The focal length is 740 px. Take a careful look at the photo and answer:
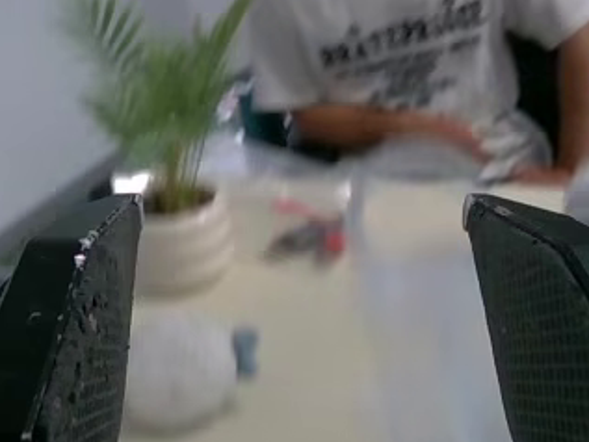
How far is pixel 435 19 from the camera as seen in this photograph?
108.7 centimetres

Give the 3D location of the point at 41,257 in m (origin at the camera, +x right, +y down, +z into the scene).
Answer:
(-0.027, 0.004, 0.076)

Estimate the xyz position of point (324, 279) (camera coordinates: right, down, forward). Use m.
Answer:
(0.025, 0.051, 0.659)

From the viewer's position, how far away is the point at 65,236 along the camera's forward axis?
0.262ft

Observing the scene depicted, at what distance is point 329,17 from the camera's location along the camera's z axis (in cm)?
110.6

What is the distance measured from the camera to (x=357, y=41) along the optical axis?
1115 millimetres

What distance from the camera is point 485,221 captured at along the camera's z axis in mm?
103

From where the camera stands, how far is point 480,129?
3.872 ft

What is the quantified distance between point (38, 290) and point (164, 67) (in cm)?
54.5

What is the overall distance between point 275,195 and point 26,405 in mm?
694

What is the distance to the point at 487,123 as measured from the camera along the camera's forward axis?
118.2 cm

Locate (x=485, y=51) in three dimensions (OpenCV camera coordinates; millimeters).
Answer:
(288, -258, 1120)

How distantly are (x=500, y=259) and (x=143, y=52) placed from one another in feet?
1.812

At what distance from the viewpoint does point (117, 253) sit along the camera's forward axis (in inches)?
3.56

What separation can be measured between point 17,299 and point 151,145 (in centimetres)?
56.0

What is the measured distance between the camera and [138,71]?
0.582 meters
